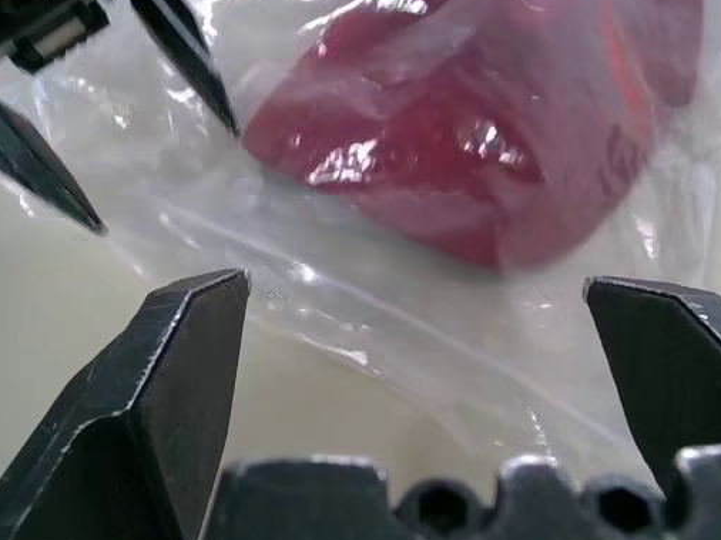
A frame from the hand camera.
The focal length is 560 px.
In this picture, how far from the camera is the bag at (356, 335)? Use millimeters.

Roughly 169 mm.

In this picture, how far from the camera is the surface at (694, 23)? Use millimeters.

Roughly 221 mm.

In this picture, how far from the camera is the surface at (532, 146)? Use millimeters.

Roughly 186 mm.

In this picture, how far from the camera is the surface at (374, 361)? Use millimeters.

Roughly 164 mm.

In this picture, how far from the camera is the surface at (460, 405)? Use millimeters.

Roughly 152 mm.

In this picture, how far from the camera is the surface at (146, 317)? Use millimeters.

Roughly 73 mm.

